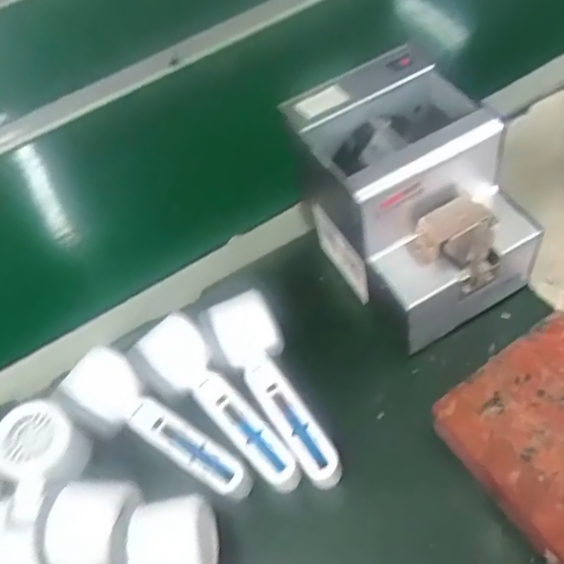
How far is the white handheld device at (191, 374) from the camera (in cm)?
44.7
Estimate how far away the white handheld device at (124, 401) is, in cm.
45.1
